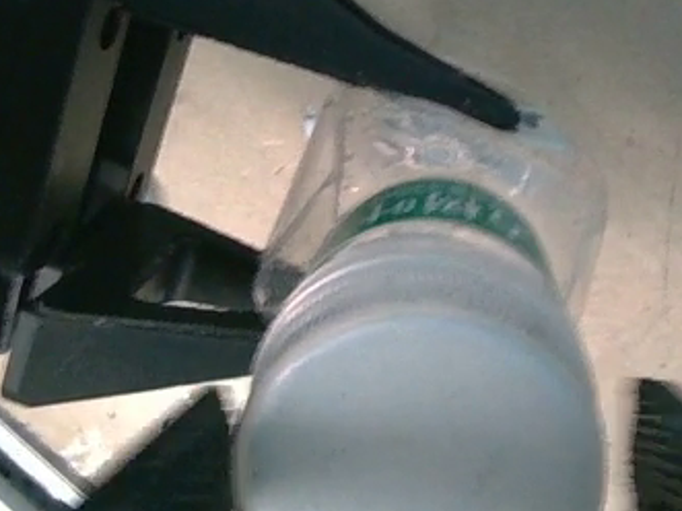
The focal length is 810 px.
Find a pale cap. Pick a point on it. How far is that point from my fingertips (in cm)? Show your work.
Where the fingertips would meet: pixel (435, 425), depth ~ 9.6 cm
Pale cap: pixel (419, 474), depth ~ 8.0 cm
Forward = object depth - fingertip depth = 8.0 - 9.6 = -1.6 cm
Right of the fingertips ~ -0.2 cm
Down from the fingertips ~ -0.1 cm
Straight-line distance = sqrt(forward**2 + right**2 + down**2) = sqrt((-1.6)**2 + (-0.2)**2 + (-0.1)**2) = 1.6 cm
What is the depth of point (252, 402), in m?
0.081
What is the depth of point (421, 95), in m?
0.146
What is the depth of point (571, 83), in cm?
29.5
